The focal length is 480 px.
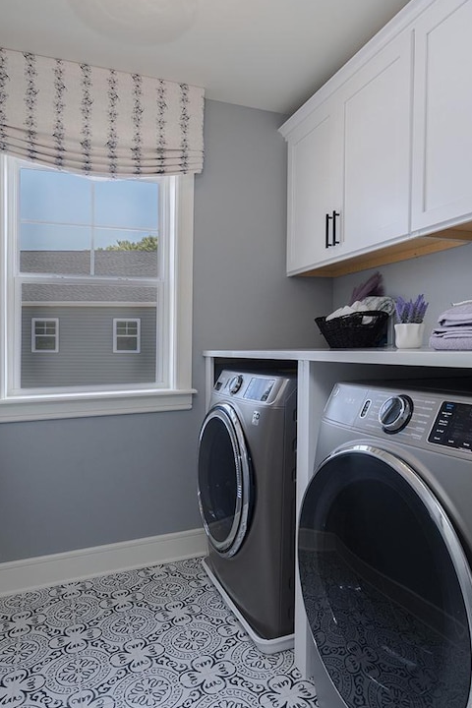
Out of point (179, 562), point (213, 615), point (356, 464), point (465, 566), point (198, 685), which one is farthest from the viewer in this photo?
point (179, 562)

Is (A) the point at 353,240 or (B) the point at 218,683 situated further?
(A) the point at 353,240

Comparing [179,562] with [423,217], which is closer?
[423,217]

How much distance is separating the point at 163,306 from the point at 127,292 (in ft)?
0.64

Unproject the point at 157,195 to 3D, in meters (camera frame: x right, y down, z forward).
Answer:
(-0.40, -0.81, 2.50)

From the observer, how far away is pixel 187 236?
2449mm

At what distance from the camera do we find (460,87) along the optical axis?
1.49m

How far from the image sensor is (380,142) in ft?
6.12

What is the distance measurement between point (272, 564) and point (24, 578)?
1.24 m

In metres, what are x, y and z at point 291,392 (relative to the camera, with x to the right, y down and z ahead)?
(0.19, 0.13, 1.59)

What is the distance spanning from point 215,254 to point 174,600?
5.48 feet

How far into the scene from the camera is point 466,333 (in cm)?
123

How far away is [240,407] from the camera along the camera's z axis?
70.0 inches

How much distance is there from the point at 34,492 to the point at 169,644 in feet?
3.08

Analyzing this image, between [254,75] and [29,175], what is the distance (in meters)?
1.15

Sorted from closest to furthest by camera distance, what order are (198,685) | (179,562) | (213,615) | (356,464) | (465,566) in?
(465,566) → (356,464) → (198,685) → (213,615) → (179,562)

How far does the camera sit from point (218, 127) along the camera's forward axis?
252 centimetres

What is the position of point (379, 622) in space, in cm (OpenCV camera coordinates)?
(31, 58, 100)

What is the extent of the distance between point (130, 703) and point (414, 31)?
2.37 meters

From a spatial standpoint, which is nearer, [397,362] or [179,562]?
[397,362]

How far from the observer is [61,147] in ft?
7.20

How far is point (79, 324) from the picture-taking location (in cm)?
236

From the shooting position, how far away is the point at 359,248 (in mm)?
2015
